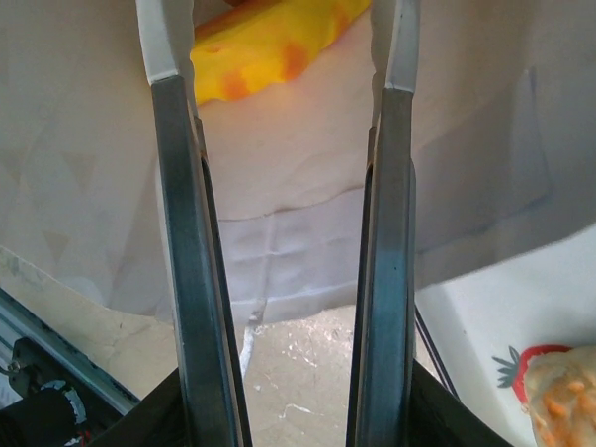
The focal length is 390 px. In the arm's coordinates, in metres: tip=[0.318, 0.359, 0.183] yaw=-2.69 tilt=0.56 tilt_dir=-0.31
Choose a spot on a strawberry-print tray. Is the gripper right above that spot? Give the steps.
Strawberry-print tray: pixel (538, 302)
Spot straight below the gripper: (299, 367)
Error right in the picture ≈ 0.073 m
Error up in the picture ≈ -0.020 m, after correcting for the viewing angle (in raw pixels, the point is above the landing spot)
Picture right, in the arm's axes = (cos(yaw), sin(yaw)) = (cos(-2.69), sin(-2.69)) = (-0.900, -0.436)
Picture up, in the arm's axes = (-sin(yaw), cos(yaw)) = (0.436, -0.900)
Move = error right × picture right + error up × picture up = 0.073 × (-0.900, -0.436) + (-0.020) × (0.436, -0.900) = (-0.074, -0.014) m
New position = tip + move = (0.318, 0.359) + (-0.074, -0.014) = (0.244, 0.345) m
Distance to move = √((-0.074)² + (-0.014)²) = 0.075 m
Lined up (within 0.02 m)? 0.075 ≥ 0.02, so no
